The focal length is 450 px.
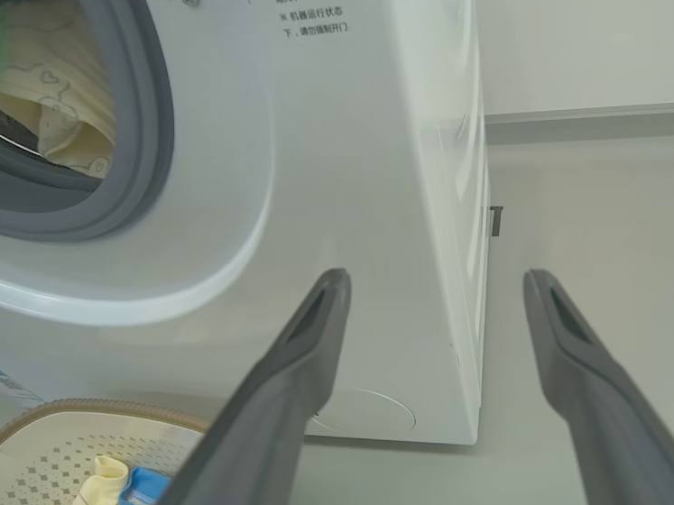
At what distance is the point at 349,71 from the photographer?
0.219 meters

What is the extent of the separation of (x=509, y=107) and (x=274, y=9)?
2.491 feet

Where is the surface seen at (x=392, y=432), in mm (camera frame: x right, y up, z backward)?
(57, -189, -455)

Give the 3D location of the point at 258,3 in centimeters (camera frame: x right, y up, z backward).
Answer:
(-3.4, 11.1, -21.0)

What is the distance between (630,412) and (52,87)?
1.307ft

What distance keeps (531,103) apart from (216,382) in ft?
2.468

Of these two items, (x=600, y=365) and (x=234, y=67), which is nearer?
(x=600, y=365)

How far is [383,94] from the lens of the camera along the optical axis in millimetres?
221

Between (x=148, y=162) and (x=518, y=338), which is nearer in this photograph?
(x=148, y=162)

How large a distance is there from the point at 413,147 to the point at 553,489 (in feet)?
1.265

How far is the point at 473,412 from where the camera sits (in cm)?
41.8

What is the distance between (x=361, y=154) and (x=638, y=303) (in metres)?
0.507

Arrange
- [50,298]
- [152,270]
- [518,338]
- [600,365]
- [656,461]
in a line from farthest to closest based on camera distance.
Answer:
[518,338], [50,298], [152,270], [600,365], [656,461]

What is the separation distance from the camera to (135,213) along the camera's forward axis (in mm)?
350

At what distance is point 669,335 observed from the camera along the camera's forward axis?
49.0cm

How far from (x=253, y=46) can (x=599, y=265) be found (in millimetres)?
589

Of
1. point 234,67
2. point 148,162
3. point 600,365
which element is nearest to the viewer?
point 600,365

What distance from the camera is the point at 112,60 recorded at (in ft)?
0.879

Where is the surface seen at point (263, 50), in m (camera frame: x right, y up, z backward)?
(-0.034, 0.097, -0.225)

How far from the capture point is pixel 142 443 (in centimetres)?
48.5

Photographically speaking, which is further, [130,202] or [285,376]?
[130,202]

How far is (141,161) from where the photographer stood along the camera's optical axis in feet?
1.027

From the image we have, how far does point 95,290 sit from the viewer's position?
0.428 meters
